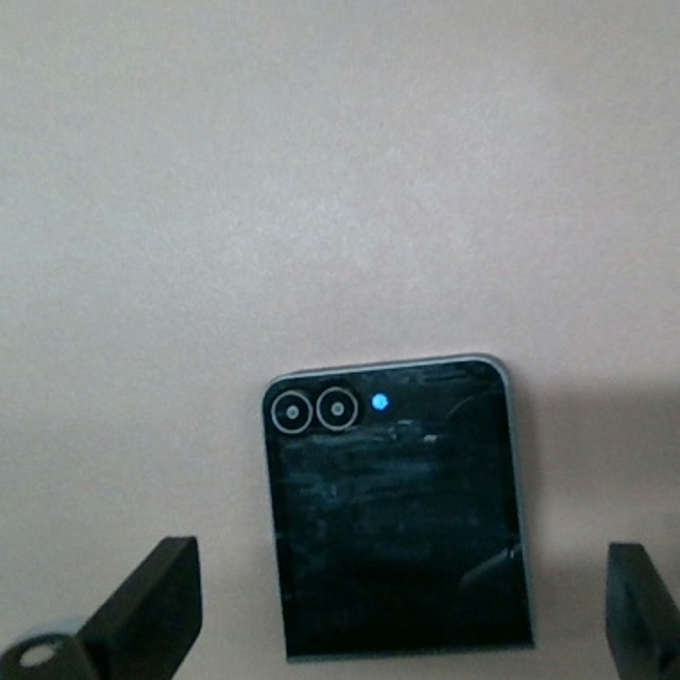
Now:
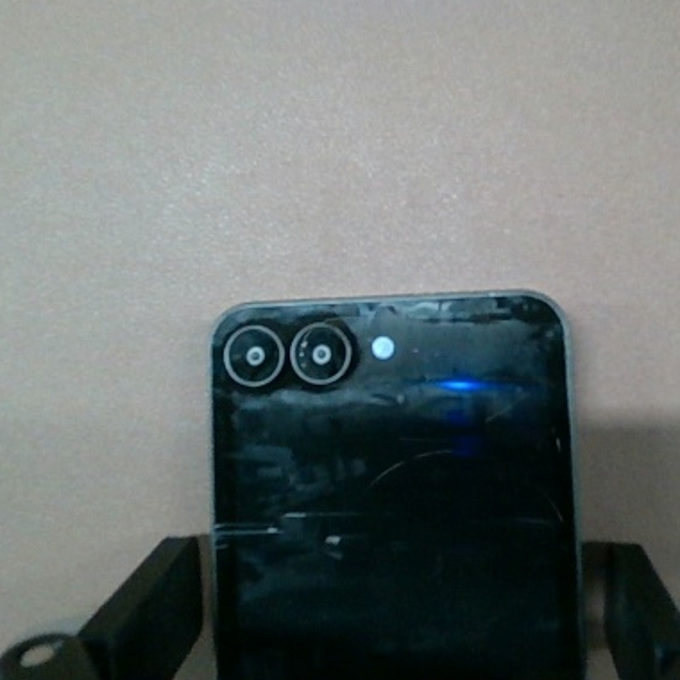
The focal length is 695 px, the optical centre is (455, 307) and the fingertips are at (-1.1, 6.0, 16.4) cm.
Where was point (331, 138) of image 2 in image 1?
[334, 245]
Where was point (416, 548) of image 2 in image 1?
[411, 538]
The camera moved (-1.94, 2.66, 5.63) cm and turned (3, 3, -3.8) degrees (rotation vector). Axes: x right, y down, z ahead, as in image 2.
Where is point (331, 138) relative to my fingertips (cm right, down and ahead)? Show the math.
In image 1: (334, 245)
Lens distortion: small
Corrected for the turn = (334, 245) rotated by (-3, -3, 3.8) degrees = (300, 272)
Parallax in y = 272 - 138 = 134 px
Pixels from centre = 272 - 307 = -35 px
Depth = (focal length * move down - pixels from centre * move ahead) / parallax = (695 * 2.66 - (-35) * 5.63) / 134 = (1848.7 - (-197.05)) / 134 = 2045.75 / 134 = 15.3 cm
Right of the camera = (x - centre x) * depth / focal length = (331 - 455) * 15.3 / 695 = -2.7 cm
Down from the camera = (y - centre y) * depth / focal length = (138 - 307) * 15.3 / 695 = -3.7 cm
Offset = (right, down, depth) - fingertips = (-2.7, -3.7, 15.3) - (-1.1, 6.0, 16.4) = (-1.6, -9.7, -1.1) cm
Between the fingers? no
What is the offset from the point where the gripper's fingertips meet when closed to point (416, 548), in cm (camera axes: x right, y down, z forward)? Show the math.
In image 1: (411, 538)
Lens distortion: small
Corrected for the turn = (411, 538) rotated by (-3, -3, 3.8) degrees = (356, 576)
Parallax in x = 356 - 416 = -60 px
Pixels from centre = 356 - 455 = -99 px
Depth = (focal length * move right - pixels from centre * move ahead) / parallax = (695 * (-1.94) - (-99) * 5.63) / (-60) = (-1348.3 - (-557.37)) / (-60) = -790.93 / (-60) = 13.2 cm
Right of the camera = (x - centre x) * depth / focal length = (416 - 455) * 13.2 / 695 = -0.7 cm
Down from the camera = (y - centre y) * depth / focal length = (548 - 307) * 13.2 / 695 = 4.6 cm
Offset = (right, down, depth) - fingertips = (-0.7, 4.6, 13.2) - (-1.1, 6.0, 16.4) = (0.4, -1.4, -3.2) cm
Between the fingers? maybe
